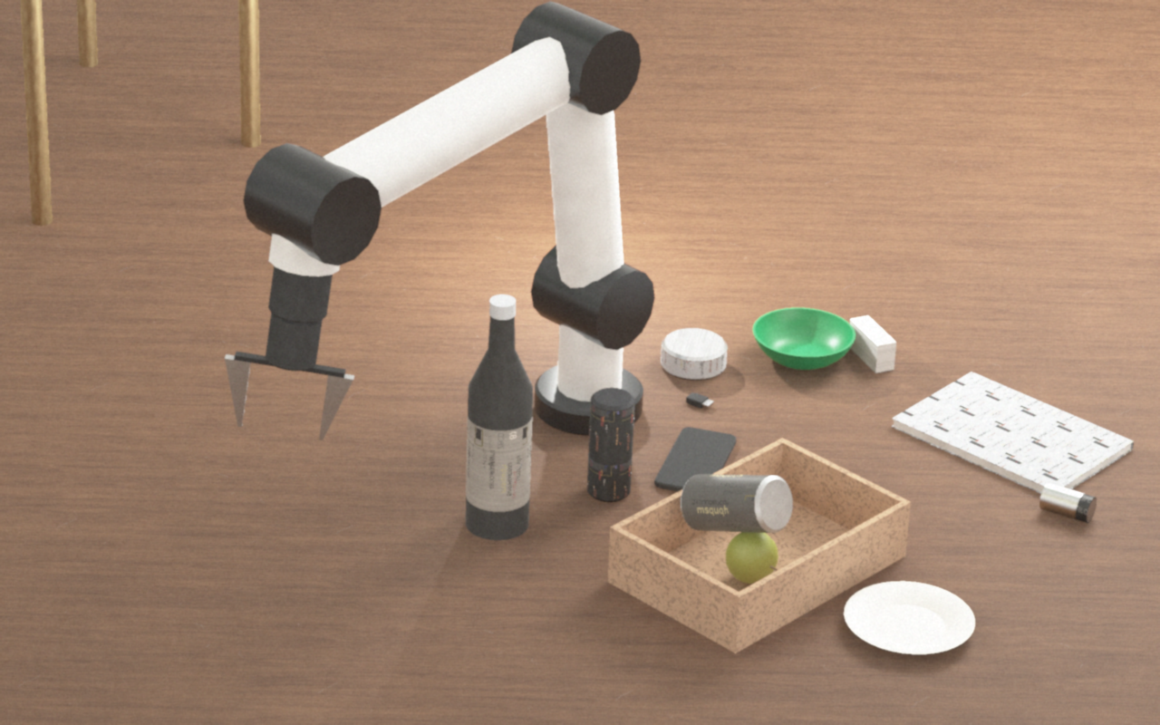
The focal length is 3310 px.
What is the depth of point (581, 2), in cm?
534.2
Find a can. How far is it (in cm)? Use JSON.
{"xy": [736, 503], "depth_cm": 378.9}
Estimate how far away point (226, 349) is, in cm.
429.7
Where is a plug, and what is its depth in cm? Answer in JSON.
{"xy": [699, 401], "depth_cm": 420.1}
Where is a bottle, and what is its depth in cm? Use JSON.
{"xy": [499, 433], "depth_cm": 384.2}
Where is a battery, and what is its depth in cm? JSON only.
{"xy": [1068, 503], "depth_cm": 398.3}
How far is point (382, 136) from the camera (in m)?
3.719
